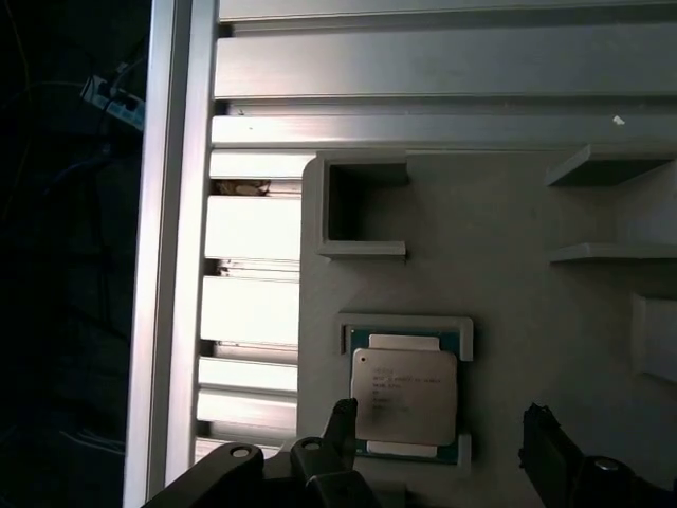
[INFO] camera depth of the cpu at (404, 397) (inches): 6
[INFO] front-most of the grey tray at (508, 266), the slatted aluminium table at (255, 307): grey tray
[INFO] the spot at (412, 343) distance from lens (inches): 7
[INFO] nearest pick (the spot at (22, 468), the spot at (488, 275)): spot at (488, 275)
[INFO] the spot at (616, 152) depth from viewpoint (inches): 5
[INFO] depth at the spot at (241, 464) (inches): 4
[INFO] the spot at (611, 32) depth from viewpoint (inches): 7
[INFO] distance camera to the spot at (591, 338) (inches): 7
